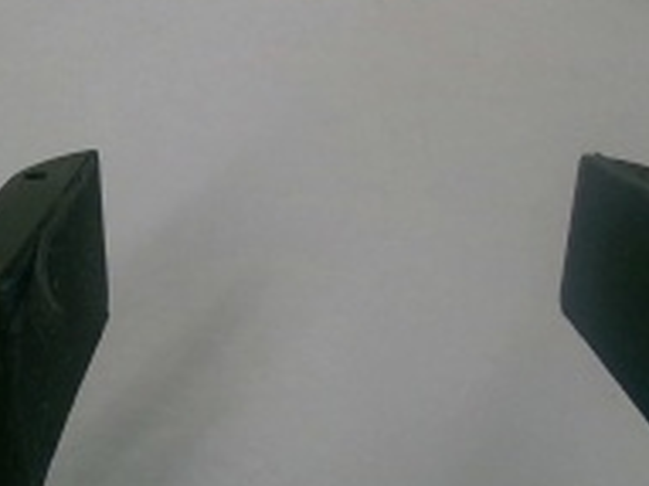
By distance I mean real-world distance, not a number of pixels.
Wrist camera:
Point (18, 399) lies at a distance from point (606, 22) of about 0.254 m.
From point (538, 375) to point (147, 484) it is 0.098 m.
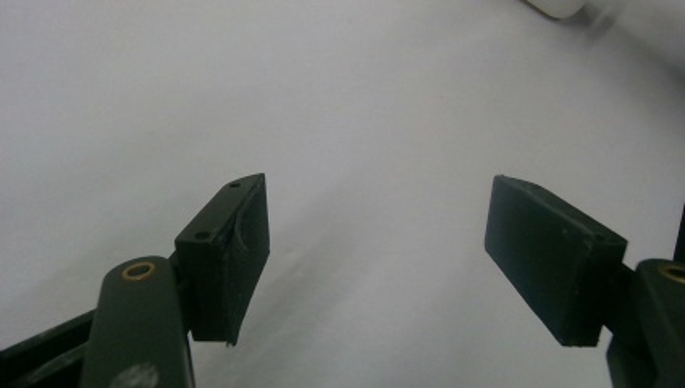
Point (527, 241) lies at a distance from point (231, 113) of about 0.149 m.
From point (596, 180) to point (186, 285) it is 0.251 m.
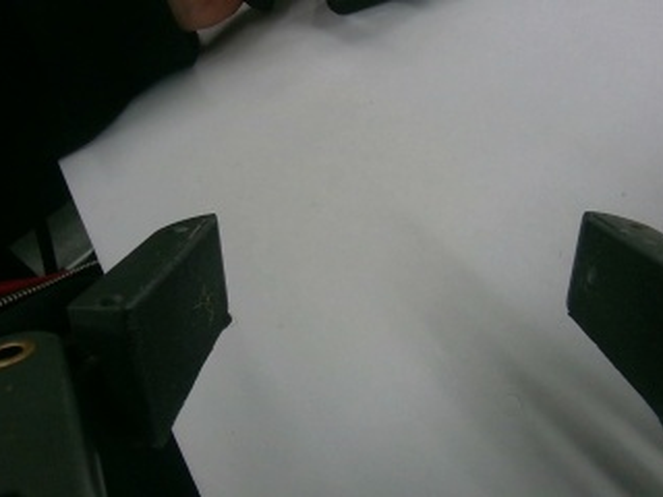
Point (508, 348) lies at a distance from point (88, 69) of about 0.328 m.
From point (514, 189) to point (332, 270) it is 0.082 m.
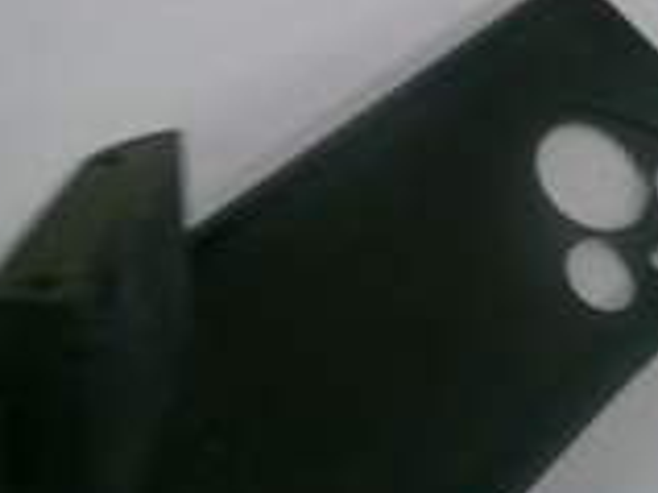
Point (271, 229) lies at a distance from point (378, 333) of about 0.030 m.
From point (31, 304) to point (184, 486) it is 0.098 m.
